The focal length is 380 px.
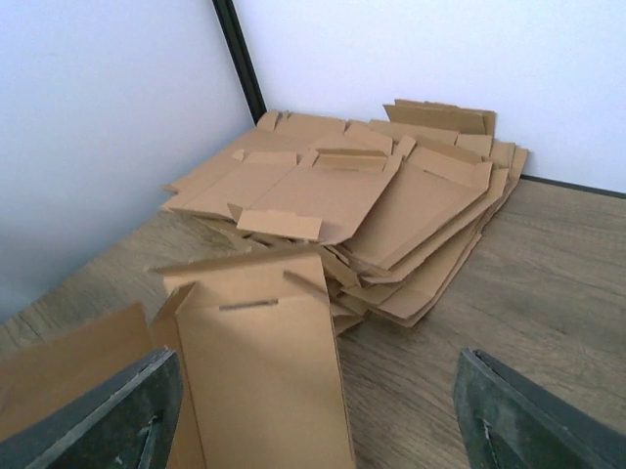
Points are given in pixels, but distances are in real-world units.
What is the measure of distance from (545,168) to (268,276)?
1.647ft

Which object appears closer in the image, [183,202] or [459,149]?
[459,149]

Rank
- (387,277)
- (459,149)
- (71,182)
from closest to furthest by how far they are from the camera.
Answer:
(387,277) < (459,149) < (71,182)

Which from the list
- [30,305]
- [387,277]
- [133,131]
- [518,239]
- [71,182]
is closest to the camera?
[387,277]

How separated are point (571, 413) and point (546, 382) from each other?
366 millimetres

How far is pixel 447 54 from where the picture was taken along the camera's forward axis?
56.7cm

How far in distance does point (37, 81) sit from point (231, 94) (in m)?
0.384

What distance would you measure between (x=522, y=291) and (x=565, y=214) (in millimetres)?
153

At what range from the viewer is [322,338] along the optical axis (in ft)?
1.005

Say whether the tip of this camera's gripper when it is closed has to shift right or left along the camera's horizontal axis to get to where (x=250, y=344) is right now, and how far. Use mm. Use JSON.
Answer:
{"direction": "left", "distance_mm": 51}

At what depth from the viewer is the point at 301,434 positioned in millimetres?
311

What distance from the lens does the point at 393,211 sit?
562mm

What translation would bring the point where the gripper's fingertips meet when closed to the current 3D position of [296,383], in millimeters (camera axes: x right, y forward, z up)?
(-13, 215, -87)

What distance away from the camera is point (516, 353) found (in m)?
0.388

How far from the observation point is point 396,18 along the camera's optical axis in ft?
1.906

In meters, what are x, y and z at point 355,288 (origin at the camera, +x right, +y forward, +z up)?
(0.055, 0.469, -0.067)

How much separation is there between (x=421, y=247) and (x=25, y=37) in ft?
2.150

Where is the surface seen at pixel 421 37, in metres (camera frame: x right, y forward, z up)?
(0.168, 0.577, 0.300)

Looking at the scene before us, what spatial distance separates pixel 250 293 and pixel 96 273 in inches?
18.26

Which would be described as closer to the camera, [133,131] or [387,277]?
[387,277]

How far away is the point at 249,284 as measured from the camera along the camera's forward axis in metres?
0.312

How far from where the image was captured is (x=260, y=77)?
873mm

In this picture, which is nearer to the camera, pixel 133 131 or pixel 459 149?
pixel 459 149

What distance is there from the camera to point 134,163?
754 mm

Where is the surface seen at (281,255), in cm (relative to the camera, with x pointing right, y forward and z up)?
(-2.4, 30.8, -1.7)

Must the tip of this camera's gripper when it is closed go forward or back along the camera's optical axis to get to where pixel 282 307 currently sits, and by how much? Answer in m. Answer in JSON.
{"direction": "forward", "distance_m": 0.215}

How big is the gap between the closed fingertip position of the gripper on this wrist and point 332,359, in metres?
0.221
